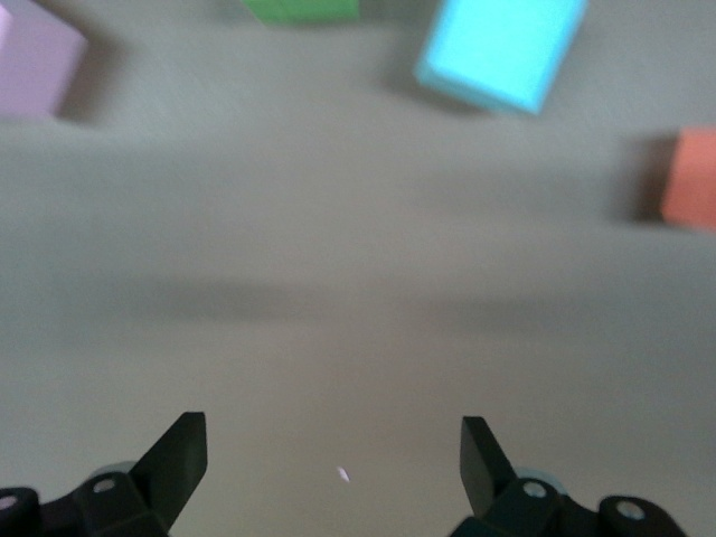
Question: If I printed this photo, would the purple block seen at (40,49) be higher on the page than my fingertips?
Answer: yes

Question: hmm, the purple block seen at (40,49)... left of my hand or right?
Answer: left

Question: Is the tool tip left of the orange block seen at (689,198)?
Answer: yes

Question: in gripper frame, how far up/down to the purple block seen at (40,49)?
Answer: up by 18.1 centimeters

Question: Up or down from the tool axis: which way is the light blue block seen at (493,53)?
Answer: up

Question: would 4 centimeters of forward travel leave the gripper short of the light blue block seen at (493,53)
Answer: yes

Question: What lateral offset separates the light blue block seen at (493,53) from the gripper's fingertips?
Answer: right by 7.7 centimeters

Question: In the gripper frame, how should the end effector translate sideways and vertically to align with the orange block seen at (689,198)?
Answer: right by 22.5 centimeters; up by 10.0 centimeters

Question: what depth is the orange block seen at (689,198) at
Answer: ~28.1 centimeters

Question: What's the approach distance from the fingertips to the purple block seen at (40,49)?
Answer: ~9.5 centimeters

